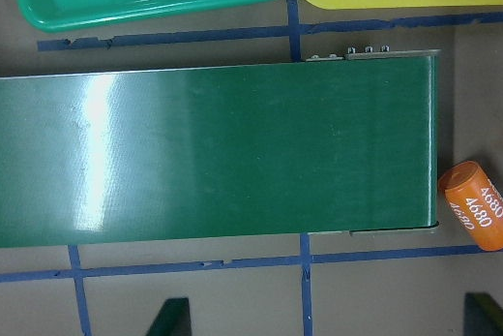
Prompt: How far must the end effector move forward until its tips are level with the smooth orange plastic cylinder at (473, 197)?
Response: About 0.26 m, forward only.

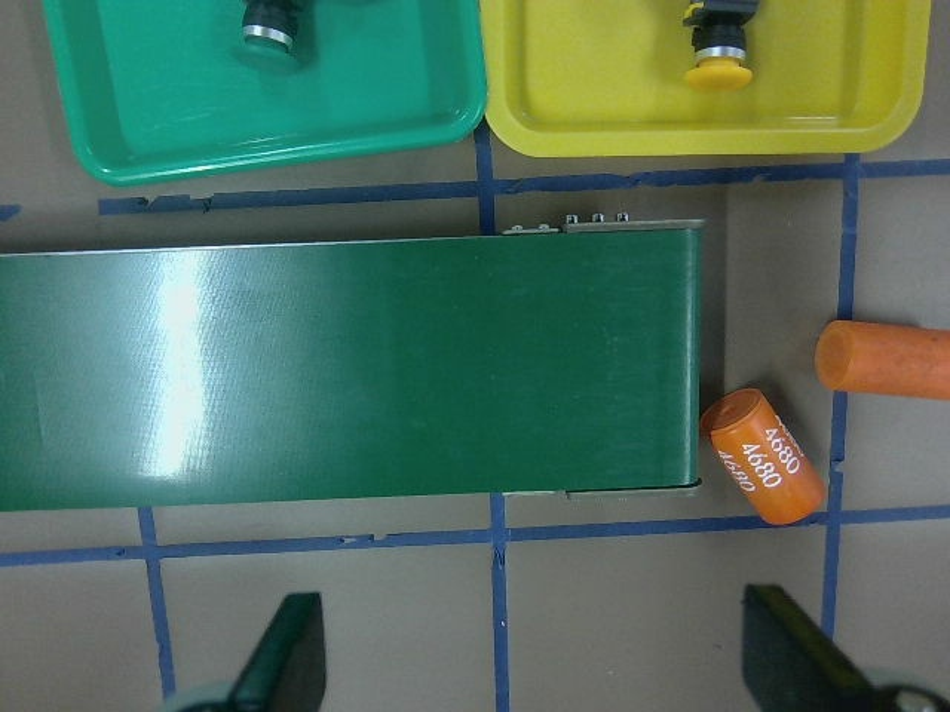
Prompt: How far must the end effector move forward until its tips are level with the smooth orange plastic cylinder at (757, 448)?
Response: About 0.27 m, forward only.

